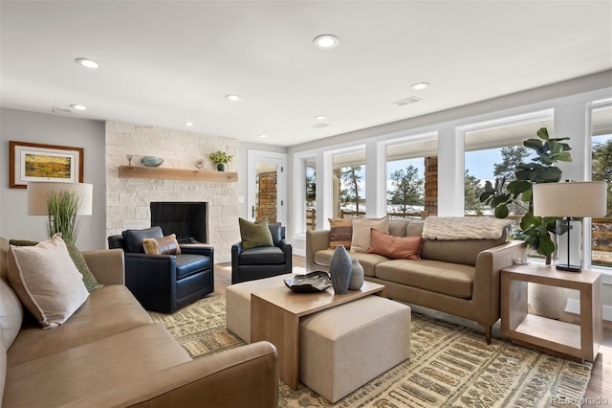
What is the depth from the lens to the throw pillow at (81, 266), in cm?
209.6
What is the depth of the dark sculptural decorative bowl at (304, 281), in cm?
227.1
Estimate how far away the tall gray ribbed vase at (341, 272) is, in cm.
214.3
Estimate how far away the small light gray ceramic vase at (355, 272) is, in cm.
224.0
